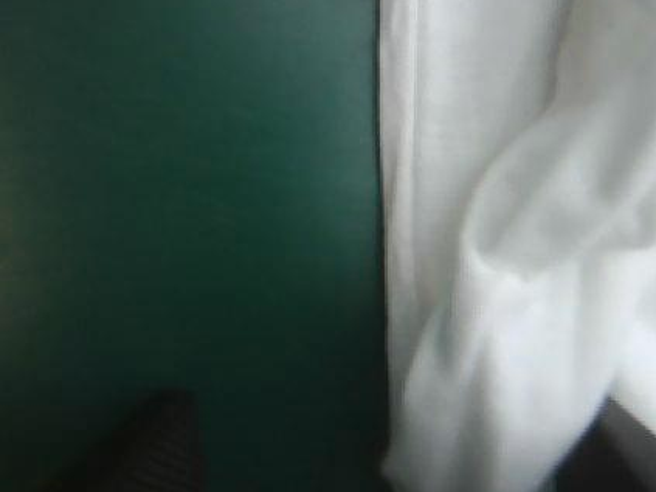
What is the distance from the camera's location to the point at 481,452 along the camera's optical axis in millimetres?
112

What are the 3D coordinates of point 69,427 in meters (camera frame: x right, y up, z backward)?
(-0.039, -0.028, -0.120)

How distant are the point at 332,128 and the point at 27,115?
0.143 ft

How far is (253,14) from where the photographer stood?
0.371ft

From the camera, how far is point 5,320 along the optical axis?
0.386ft

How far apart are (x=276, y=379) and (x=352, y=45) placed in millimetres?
53

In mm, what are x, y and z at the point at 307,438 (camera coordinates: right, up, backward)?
(-3, -31, -124)

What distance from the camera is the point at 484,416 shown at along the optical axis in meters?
0.11

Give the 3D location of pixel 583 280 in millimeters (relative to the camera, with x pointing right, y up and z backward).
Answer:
(38, -5, -113)

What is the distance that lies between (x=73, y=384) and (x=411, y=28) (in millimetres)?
73

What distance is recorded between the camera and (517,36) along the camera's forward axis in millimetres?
113

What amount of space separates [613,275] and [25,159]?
0.09 metres

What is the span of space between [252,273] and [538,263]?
4.3 centimetres

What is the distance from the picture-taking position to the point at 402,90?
4.45 inches

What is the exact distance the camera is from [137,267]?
0.12 metres

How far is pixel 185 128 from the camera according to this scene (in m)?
0.12

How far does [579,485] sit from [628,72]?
59 millimetres

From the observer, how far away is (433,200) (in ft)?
0.38
